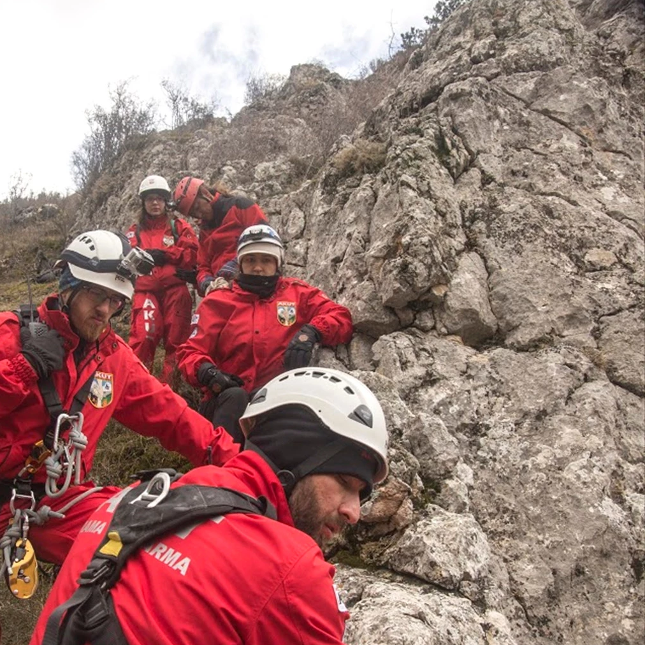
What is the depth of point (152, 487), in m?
1.91
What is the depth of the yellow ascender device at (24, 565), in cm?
313.9
